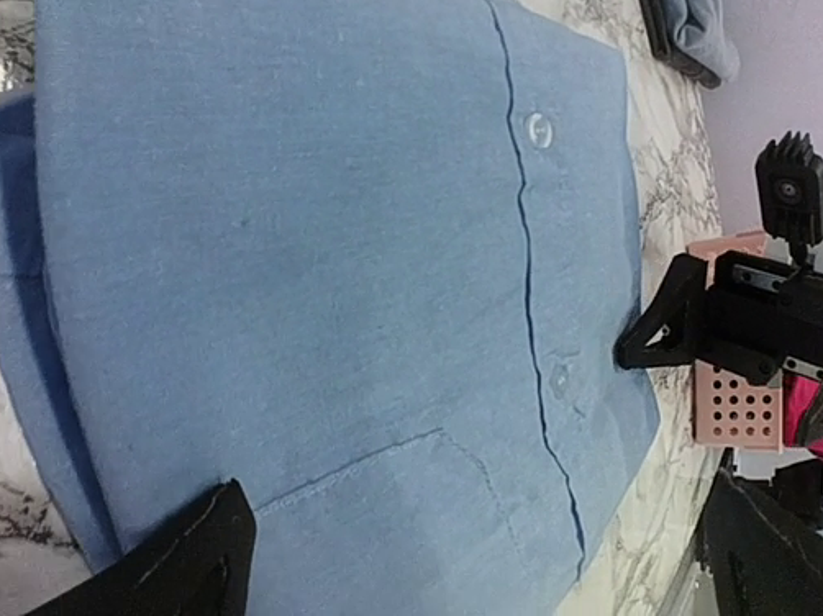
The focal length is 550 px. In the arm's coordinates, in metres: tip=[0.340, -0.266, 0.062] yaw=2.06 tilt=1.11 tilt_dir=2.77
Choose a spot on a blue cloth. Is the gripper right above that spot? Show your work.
Blue cloth: pixel (330, 194)
Going straight down, the gripper lands at: (334, 487)
Error right in the image ≈ -0.008 m
Error up in the image ≈ 0.066 m
Image right, in the arm's axes = (cos(yaw), sin(yaw)) = (cos(2.06), sin(2.06)) = (-0.470, 0.883)
Image up, in the arm's axes = (-sin(yaw), cos(yaw)) = (-0.883, -0.470)
Move = error right * image right + error up * image up = -0.008 * (-0.470, 0.883) + 0.066 * (-0.883, -0.470) = (-0.055, -0.038) m
Target = tip + move = (0.340, -0.266) + (-0.055, -0.038) = (0.285, -0.304) m
Length of the move = sqrt((-0.055)^2 + (-0.038)^2) = 0.067 m
Lined up (within 0.02 m)? 0.067 >= 0.02, so no
